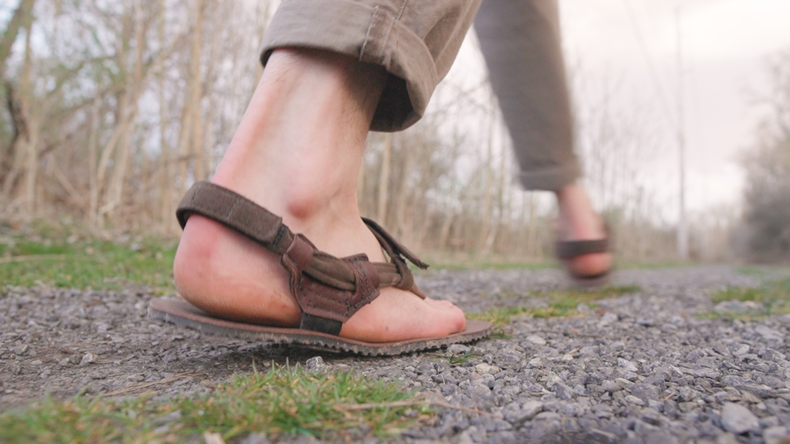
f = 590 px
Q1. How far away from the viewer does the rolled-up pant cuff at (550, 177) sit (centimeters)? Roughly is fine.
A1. 118 cm, roughly.

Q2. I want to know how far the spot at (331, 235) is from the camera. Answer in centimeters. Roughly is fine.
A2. 70 cm, roughly.

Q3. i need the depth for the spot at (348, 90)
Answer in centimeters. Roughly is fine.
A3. Somewhere near 68 cm.

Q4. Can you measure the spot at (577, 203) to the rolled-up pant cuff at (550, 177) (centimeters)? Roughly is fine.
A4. I'd say 8 cm.

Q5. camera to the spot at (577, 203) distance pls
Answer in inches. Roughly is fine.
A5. Approximately 47 in.

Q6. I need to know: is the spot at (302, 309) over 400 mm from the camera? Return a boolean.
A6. true

